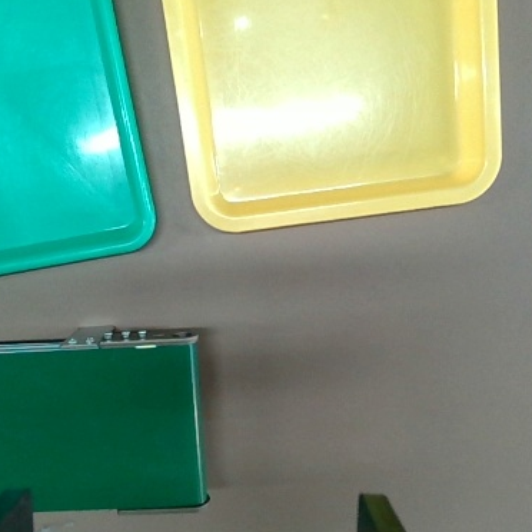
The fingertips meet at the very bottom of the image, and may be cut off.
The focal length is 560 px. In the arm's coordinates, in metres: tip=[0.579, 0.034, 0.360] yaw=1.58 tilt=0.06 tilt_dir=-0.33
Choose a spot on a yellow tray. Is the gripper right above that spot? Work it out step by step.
Yellow tray: pixel (339, 80)
Spot straight below the gripper: (229, 300)
Gap right in the picture: about 0.099 m
Gap up in the picture: about 0.194 m
Picture right, in the arm's axes = (cos(yaw), sin(yaw)) = (cos(1.58), sin(1.58)) = (-0.009, 1.000)
Picture up, in the arm's axes = (-sin(yaw), cos(yaw)) = (-1.000, -0.009)
Move = gap right * picture right + gap up * picture up = 0.099 * (-0.009, 1.000) + 0.194 * (-1.000, -0.009) = (-0.195, 0.097) m
Goal = tip + move = (0.579, 0.034) + (-0.195, 0.097) = (0.384, 0.131) m
Length of the move = sqrt((-0.195)^2 + 0.097^2) = 0.218 m
Lined up (within 0.02 m)? 0.218 >= 0.02, so no
